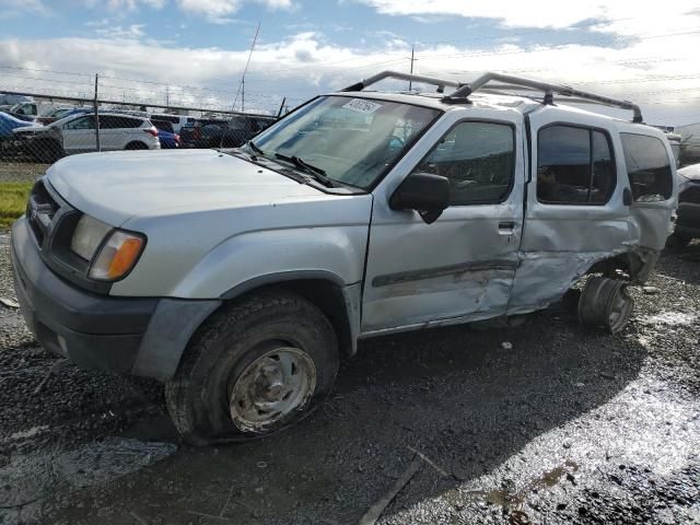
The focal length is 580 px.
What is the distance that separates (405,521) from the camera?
8.64 feet

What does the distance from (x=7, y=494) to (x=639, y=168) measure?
4828mm

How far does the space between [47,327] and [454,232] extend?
2.23 meters

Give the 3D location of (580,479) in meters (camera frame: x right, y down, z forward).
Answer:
(1.20, 1.13, 3.04)

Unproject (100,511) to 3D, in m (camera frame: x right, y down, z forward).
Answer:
(-1.07, 1.06, 2.50)

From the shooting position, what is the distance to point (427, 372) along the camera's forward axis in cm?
407

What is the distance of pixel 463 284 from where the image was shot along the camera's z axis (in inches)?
145

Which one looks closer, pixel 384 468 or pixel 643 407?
pixel 384 468

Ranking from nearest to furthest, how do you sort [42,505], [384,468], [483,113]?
1. [42,505]
2. [384,468]
3. [483,113]

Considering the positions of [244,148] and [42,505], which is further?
[244,148]

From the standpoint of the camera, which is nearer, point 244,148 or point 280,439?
point 280,439

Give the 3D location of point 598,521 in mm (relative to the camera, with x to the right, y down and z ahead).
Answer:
(1172, 1218, 2754)

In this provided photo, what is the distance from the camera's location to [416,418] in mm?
3469

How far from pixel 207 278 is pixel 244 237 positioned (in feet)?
0.84

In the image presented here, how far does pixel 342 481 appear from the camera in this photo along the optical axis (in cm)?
286

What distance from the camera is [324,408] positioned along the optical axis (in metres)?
3.49

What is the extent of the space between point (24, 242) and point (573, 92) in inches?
157

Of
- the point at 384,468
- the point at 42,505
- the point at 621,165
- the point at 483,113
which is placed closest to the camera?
the point at 42,505

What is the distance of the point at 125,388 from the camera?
343cm

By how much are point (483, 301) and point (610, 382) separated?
1.22m

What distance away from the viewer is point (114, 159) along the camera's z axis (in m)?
3.61

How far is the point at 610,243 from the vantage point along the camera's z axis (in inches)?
180

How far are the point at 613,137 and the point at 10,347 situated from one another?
462 cm
